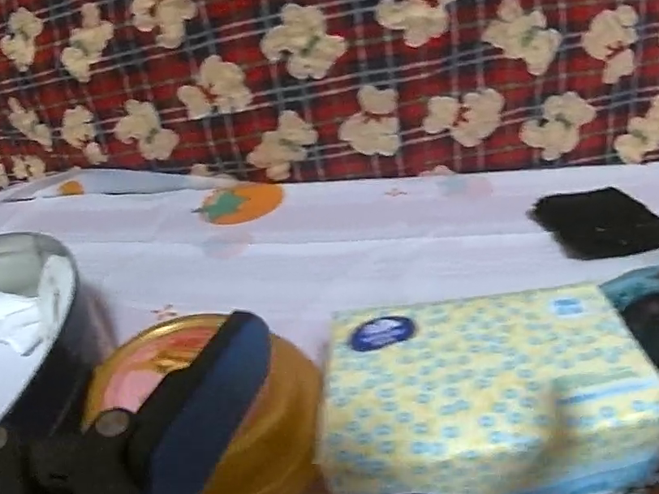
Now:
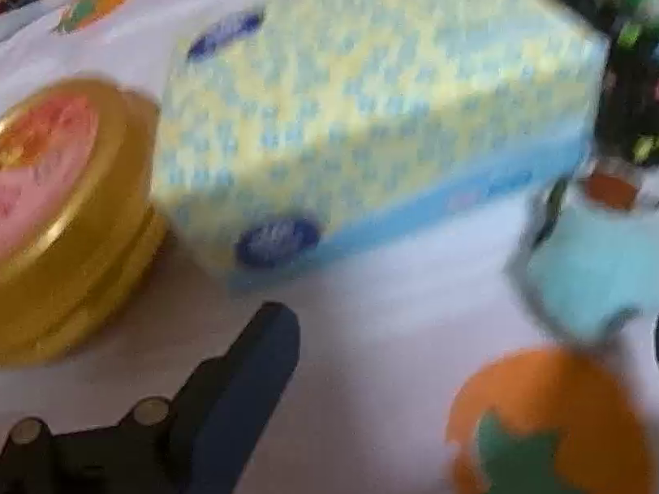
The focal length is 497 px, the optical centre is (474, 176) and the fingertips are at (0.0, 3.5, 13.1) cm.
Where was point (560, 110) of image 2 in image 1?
[637, 446]
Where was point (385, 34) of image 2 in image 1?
[513, 377]
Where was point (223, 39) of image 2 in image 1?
[381, 340]
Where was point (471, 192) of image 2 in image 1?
[558, 493]
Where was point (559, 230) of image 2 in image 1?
out of view
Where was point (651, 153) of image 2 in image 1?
out of view
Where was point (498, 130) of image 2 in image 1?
[587, 458]
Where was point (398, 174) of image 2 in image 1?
[506, 480]
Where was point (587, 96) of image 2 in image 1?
out of view
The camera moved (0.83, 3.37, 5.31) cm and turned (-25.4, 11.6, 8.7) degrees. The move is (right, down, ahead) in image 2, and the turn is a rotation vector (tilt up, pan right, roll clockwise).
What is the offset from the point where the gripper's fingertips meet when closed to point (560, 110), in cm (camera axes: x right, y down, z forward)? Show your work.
In image 1: (637, 446)
Lens distortion: too large to triangulate
Depth: about 14.7 cm
Right of the camera = (x - centre x) * depth / focal length = (560 - 474) * 14.7 / 497 = 2.5 cm
Down from the camera = (y - centre y) * depth / focal length = (110 - 176) * 14.7 / 497 = -2.0 cm
Offset = (right, down, depth) - fingertips = (2.5, -2.0, 14.7) - (0.0, 3.5, 13.1) = (2.5, -5.5, 1.6) cm
Between the fingers? no
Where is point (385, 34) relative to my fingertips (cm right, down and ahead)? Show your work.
In image 1: (513, 377)
Lens distortion: too large to triangulate
Depth: about 13.9 cm
Right of the camera: about -2.6 cm
Down from the camera: about -4.1 cm
Offset = (right, down, depth) - fingertips = (-2.6, -4.1, 13.9) - (0.0, 3.5, 13.1) = (-2.6, -7.6, 0.8) cm
Between the fingers? no
